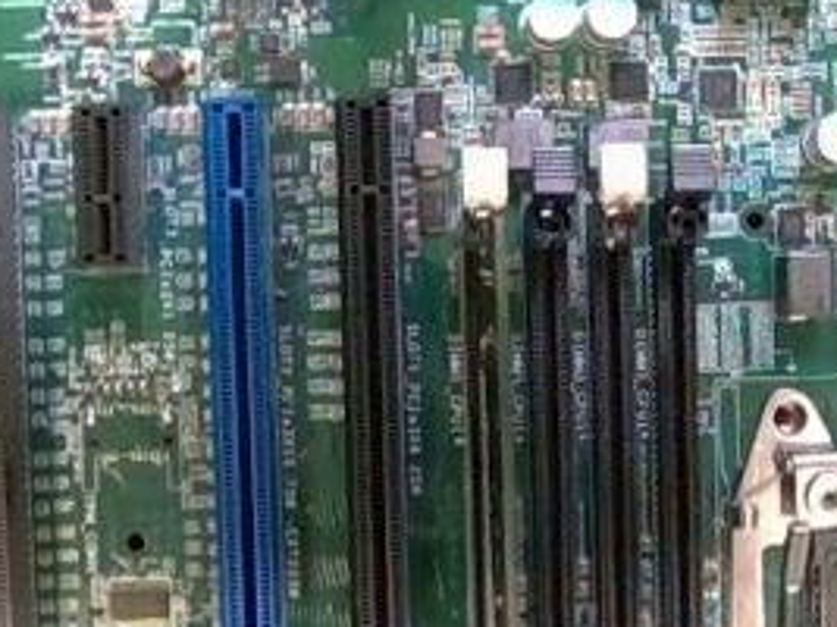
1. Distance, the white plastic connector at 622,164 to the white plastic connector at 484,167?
2.1 centimetres
